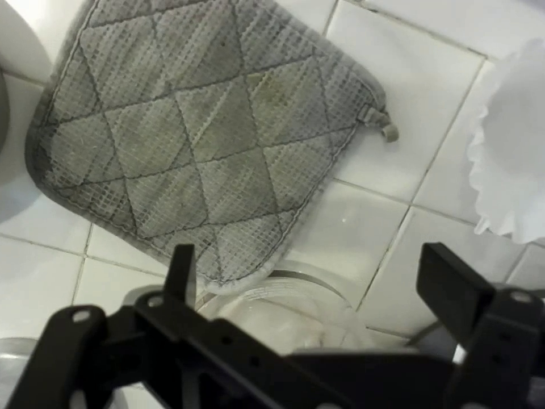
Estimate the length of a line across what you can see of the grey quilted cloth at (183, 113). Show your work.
True span ~ 20.1 cm
Edge pixels: (66, 37), (317, 201)
Span in pixels = sqrt((317 - 66)**2 + (201 - 37)**2) = 300 px
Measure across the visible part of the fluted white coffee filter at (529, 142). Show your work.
True span ~ 13.1 cm
Edge pixels: (529, 45), (529, 242)
Span in pixels = 242 - 45 = 197 px
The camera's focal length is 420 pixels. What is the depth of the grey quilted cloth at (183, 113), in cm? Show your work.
Depth = focal length * true span / span in pixels = 420 * 20.1 / 300 = 28.1 cm
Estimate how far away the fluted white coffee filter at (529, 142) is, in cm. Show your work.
Depth = focal length * true span / span in pixels = 420 * 13.1 / 197 = 27.9 cm
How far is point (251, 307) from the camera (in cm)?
32.7
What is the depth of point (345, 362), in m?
0.093
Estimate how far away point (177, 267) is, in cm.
13.7
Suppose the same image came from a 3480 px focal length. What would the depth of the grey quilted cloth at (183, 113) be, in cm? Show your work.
Depth = focal length * true span / span in pixels = 3480 * 20.1 / 300 = 233.2 cm
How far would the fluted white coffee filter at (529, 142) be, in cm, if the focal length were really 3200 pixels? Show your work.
Depth = focal length * true span / span in pixels = 3200 * 13.1 / 197 = 212.8 cm
